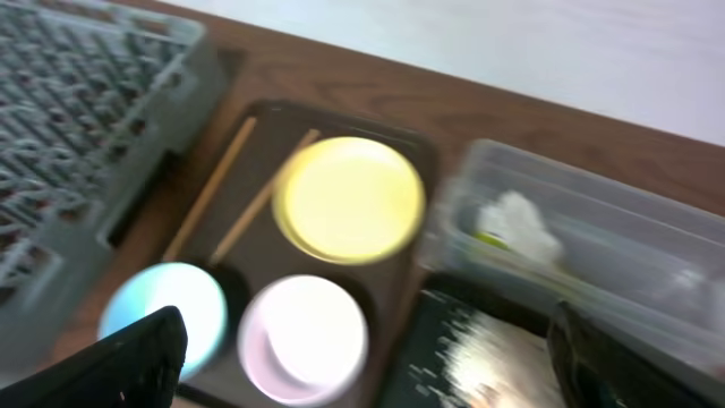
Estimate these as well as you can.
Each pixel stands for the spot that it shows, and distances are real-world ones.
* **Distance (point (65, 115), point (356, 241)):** 47.8cm
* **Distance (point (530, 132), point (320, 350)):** 42.9cm
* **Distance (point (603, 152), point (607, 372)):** 56.4cm
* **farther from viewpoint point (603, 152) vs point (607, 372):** point (603, 152)
